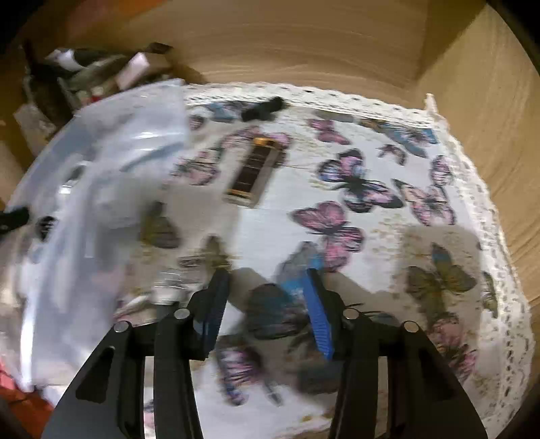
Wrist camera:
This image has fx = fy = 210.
Checking: how far is pixel [114, 202] from my camera right now?
From the lens, pixel [114, 202] is about 12.6 cm away.
So how far away from us is pixel [193, 228] in this picture?
The range from the camera to pixel [193, 228] is 14.6 cm.
Is pixel [145, 201] more than 20 cm from where the picture was taken? True or false?
false
In the actual world, pixel [145, 201] is how far from pixel [412, 99]?
The real-world distance between pixel [145, 201] and pixel [412, 99] is approximately 40.5 cm.
What's farther from the viewpoint: pixel [213, 313] or pixel [241, 299]?
Of pixel [213, 313] and pixel [241, 299], the camera is farther from pixel [241, 299].
